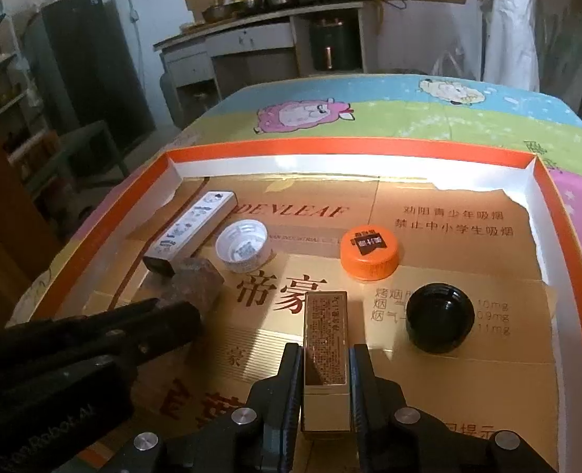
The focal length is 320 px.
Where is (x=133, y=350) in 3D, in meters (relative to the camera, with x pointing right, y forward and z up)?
(-0.058, 0.102, -0.039)

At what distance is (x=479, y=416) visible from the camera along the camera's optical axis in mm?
97

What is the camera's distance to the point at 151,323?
0.119 metres

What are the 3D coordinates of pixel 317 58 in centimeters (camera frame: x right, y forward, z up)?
(10.7, 147.7, 91.4)

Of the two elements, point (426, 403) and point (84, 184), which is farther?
point (84, 184)

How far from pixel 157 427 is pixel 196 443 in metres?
0.079

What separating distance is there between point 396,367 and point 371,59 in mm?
1644

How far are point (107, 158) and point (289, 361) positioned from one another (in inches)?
103.05

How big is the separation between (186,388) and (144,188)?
0.582 feet

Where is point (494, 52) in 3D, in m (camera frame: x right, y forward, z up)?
(0.756, 0.938, 0.752)

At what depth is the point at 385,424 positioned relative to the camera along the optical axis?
6.9cm

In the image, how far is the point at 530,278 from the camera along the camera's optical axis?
0.132 meters

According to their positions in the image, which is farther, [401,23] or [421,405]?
[401,23]

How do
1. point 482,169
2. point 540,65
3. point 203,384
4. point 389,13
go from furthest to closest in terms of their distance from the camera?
point 389,13
point 540,65
point 482,169
point 203,384

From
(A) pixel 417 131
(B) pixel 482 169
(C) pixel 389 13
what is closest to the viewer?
(B) pixel 482 169

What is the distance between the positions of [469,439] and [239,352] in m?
0.108

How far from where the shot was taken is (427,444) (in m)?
0.059

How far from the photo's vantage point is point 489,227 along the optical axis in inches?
6.48

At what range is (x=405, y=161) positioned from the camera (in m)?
0.208

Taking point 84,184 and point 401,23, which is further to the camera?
point 84,184

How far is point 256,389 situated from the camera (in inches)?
3.57

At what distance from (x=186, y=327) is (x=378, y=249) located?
9.6 cm

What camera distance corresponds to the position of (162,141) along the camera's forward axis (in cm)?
233.0
